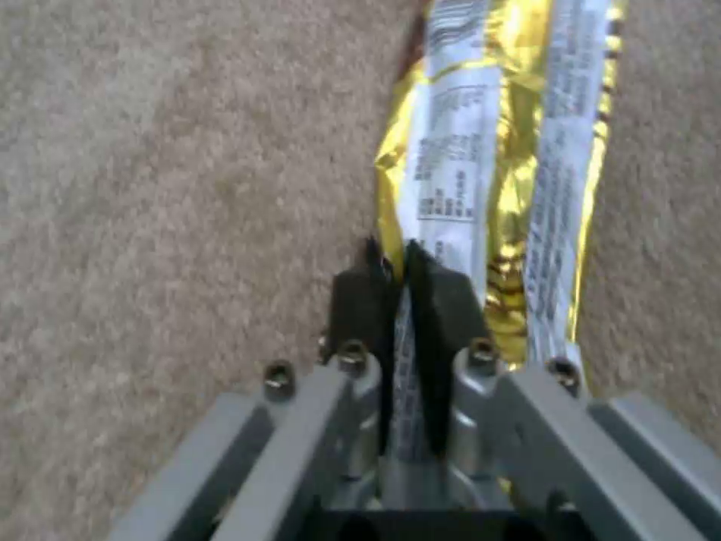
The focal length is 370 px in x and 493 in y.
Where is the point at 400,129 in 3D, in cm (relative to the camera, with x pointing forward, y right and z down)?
(14.4, 1.6, -4.1)

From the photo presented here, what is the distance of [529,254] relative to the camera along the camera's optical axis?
0.135m

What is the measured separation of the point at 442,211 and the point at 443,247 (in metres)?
0.010

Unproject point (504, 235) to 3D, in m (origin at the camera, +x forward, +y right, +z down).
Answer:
(0.137, 0.054, -0.010)

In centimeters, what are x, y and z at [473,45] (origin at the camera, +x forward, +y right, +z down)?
(14.5, 4.5, -6.7)

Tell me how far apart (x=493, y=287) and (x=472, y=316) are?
0.038 metres

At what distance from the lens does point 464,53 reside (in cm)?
14.6

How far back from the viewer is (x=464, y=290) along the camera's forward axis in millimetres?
111

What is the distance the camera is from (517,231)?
0.449 ft

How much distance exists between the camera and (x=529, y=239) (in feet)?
0.446

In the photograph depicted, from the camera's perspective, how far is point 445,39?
0.149 metres

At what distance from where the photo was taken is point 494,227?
136mm

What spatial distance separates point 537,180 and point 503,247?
0.94 inches

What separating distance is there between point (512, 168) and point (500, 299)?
38 mm

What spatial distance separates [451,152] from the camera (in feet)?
0.458

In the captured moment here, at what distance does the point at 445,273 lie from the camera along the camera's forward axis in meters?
0.117

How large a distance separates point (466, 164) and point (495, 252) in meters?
0.027
